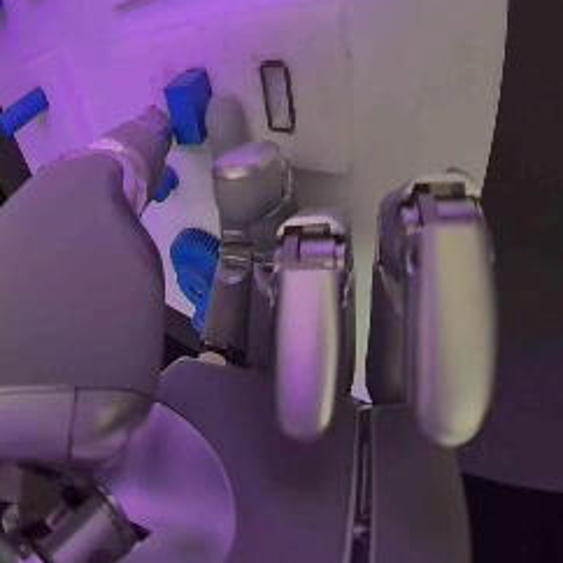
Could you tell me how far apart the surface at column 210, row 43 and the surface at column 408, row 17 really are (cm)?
About 7.2cm.
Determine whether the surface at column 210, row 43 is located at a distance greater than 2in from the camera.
Yes.
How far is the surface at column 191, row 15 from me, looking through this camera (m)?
About 0.102m.
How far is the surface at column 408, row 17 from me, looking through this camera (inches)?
About 3.2in.
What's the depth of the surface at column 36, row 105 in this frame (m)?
About 0.157m.
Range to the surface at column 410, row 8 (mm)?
About 80mm.
